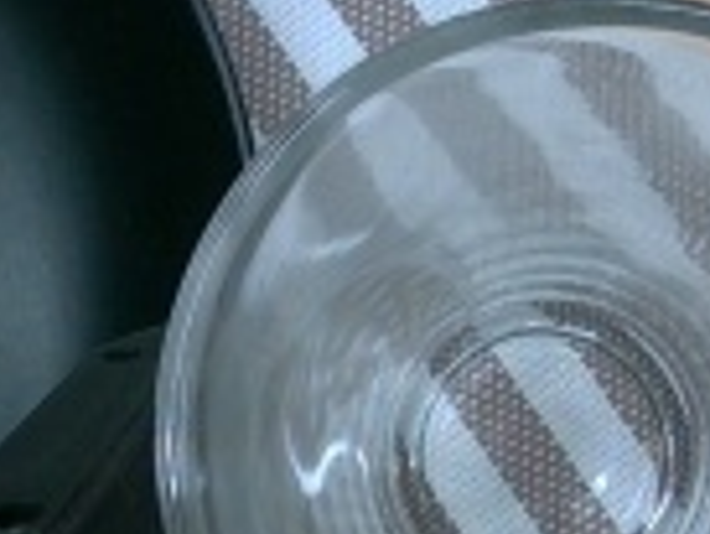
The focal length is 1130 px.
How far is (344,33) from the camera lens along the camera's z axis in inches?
7.88

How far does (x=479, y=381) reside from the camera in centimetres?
18.0

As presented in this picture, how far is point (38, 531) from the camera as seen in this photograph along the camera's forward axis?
72mm

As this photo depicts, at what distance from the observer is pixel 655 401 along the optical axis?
0.170 metres

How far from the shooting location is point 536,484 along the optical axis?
0.581 feet

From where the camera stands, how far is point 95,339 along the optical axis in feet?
0.610

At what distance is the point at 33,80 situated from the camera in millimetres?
193

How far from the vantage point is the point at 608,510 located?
6.82 inches

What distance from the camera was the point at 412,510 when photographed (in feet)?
0.576
